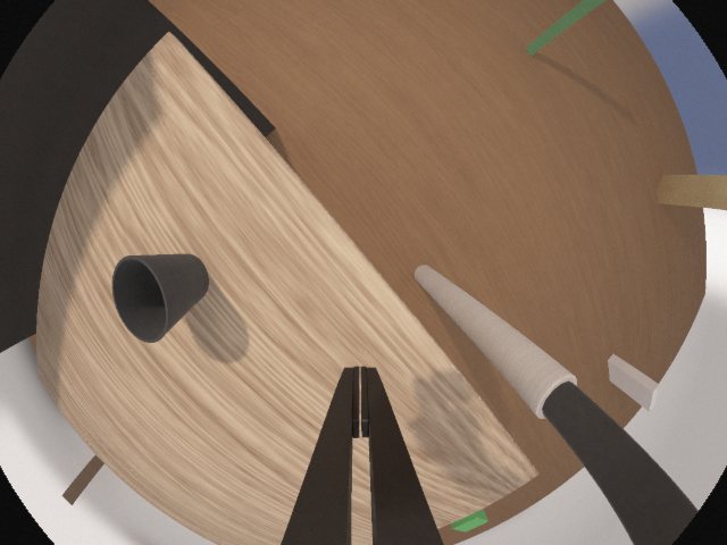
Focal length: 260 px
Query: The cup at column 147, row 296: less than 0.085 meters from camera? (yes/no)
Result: no
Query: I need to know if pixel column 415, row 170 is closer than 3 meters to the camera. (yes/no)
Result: yes
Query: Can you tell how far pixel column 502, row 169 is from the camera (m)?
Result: 1.099 meters
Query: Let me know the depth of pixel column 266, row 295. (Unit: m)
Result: 0.261 meters
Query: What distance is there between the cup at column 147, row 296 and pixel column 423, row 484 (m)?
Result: 0.516 meters
